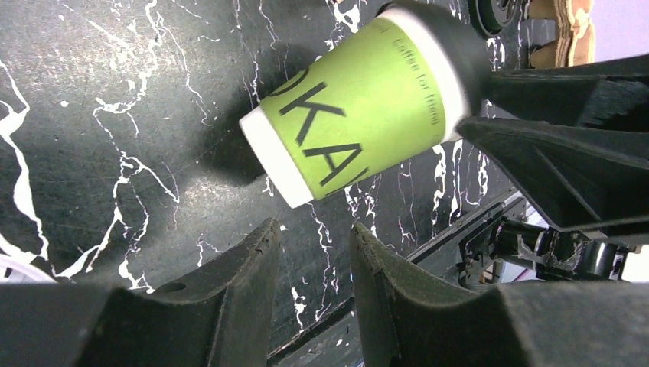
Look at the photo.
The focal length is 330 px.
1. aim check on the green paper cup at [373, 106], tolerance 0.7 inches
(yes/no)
No.
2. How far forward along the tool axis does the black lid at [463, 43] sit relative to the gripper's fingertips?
Along the tool axis, the black lid at [463, 43] sits beyond the tool tip by 7.8 centimeters.
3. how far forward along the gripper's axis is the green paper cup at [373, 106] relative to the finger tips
Along where the gripper points, the separation between its tips and the green paper cup at [373, 106] is 5.2 centimeters.
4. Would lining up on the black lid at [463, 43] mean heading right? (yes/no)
Yes.
